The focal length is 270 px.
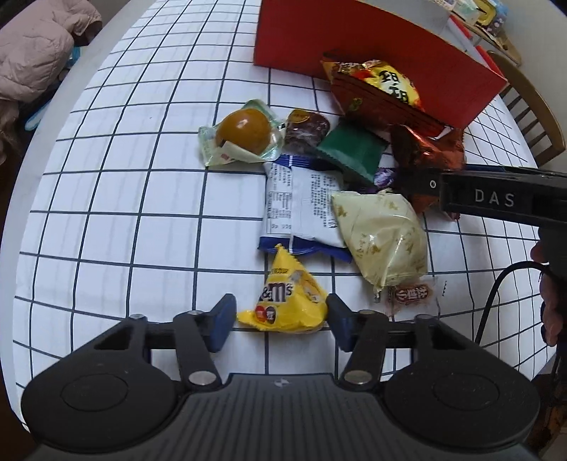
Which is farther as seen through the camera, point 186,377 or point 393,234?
point 393,234

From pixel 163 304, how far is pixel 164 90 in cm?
20.5

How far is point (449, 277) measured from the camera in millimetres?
203

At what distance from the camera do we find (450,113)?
0.840 ft

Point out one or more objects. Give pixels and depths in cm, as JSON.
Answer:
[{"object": "cream pouch", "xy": [383, 234], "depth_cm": 16.2}]

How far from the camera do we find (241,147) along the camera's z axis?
185 mm

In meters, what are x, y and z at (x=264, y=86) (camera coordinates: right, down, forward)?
(-0.017, -0.152, 0.239)

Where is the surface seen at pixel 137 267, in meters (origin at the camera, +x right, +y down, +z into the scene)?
(-0.100, 0.022, 0.165)

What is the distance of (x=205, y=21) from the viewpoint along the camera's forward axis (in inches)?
10.91

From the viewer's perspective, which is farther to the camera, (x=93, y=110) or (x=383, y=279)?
(x=93, y=110)

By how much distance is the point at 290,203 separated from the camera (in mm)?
180

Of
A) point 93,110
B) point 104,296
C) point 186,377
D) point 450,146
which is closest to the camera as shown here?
point 186,377

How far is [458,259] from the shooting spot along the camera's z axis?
21.1 cm

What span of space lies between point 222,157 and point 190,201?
40mm

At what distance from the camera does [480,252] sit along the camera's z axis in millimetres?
220

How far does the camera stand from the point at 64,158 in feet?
0.588

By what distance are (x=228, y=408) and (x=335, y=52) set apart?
29.0 cm

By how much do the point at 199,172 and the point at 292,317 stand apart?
132mm
